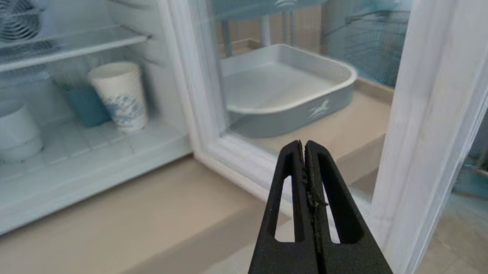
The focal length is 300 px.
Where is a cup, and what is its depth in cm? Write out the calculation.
Pixel: (9, 132)
Edge pixels: (5, 101), (14, 162)
Span in the image = sqrt((14 - 5)**2 + (162 - 101)**2) = 62 px
Physical span ~ 9.6 cm
Distance from the camera = focal length * physical span / span in the image = 300 * 9.6 / 62 = 46.5 cm
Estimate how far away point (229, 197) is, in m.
0.466
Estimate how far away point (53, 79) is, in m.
0.522
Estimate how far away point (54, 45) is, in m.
0.506
